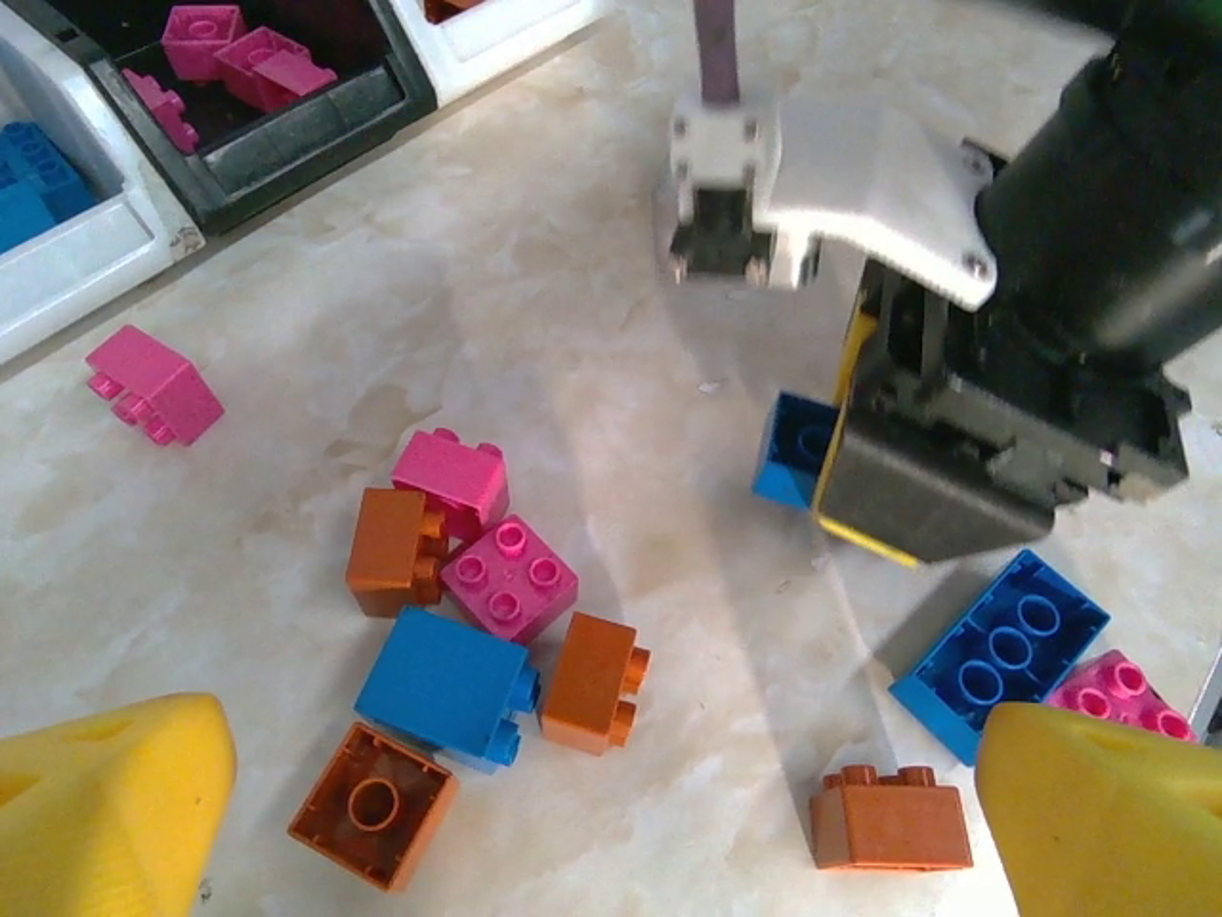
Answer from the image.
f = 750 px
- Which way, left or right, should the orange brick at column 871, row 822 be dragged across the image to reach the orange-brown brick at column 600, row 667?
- Left
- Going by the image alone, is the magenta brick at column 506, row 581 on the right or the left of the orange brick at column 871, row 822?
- Left
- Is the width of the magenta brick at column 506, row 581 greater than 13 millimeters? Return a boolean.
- True
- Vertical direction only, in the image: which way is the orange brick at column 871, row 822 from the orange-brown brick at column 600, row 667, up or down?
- Down
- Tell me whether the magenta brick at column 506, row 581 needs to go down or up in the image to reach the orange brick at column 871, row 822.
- Down
